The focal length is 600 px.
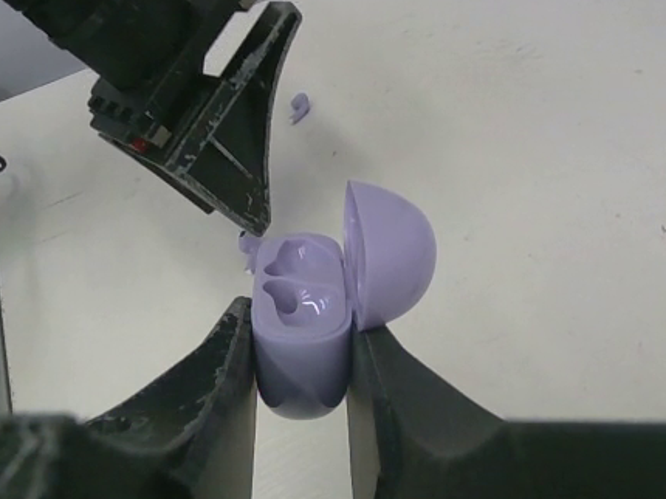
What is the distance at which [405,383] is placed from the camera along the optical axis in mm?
94

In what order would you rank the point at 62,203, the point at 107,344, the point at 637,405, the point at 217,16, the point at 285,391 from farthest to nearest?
the point at 62,203, the point at 107,344, the point at 637,405, the point at 217,16, the point at 285,391

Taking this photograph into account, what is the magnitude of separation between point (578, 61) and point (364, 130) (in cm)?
19.5

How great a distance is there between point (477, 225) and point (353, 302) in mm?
302

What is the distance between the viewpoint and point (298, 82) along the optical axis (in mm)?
551

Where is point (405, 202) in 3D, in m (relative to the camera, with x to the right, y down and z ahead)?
(0.015, -0.010, 0.125)

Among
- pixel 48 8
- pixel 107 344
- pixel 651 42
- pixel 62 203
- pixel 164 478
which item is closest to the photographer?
pixel 164 478

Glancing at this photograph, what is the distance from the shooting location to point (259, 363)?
0.12m

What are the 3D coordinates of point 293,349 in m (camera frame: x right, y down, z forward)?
(-0.007, 0.019, 0.114)

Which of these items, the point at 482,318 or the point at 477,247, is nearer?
the point at 482,318

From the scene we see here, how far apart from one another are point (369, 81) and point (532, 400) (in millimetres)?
324

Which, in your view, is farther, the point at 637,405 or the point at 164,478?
the point at 637,405

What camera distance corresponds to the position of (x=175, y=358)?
36.9cm

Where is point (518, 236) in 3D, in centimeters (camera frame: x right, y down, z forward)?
(12.0, -0.9, 39.6)

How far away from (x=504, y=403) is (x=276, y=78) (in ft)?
0.68

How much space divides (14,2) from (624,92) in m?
0.43

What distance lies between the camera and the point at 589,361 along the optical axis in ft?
1.09

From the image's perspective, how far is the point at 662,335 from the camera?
335 mm

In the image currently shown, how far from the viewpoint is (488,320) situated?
35.7 cm

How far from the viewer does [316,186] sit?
1.494ft

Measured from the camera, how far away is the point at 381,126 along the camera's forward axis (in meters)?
0.49

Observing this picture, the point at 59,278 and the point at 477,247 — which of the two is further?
the point at 59,278

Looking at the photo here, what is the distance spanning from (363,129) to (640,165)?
0.675ft
